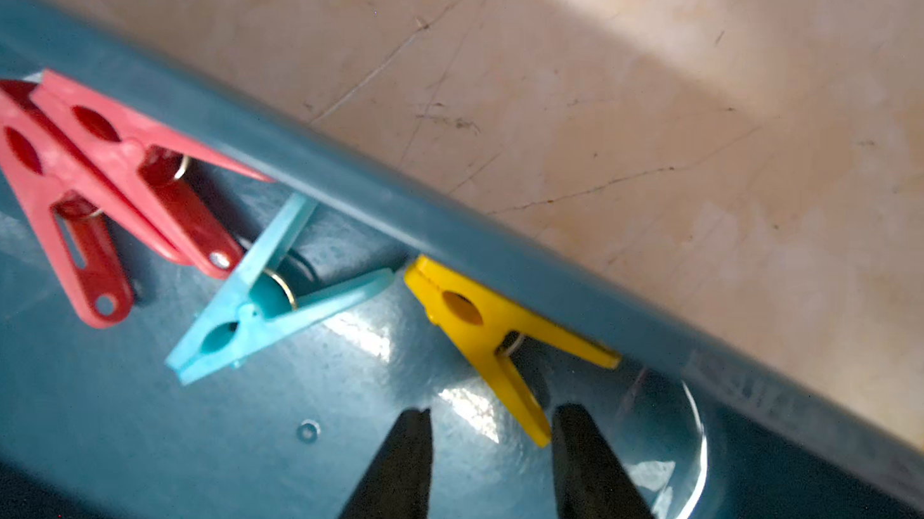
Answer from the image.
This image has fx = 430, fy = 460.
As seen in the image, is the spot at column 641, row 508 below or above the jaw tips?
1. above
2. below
2.
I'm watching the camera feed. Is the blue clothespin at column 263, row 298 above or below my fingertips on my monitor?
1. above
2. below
1.
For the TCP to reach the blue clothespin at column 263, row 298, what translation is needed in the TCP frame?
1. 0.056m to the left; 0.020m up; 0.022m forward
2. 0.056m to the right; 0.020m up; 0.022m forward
1.
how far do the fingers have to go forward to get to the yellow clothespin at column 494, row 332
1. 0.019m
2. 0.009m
1.
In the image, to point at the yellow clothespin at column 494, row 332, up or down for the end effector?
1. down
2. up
2.
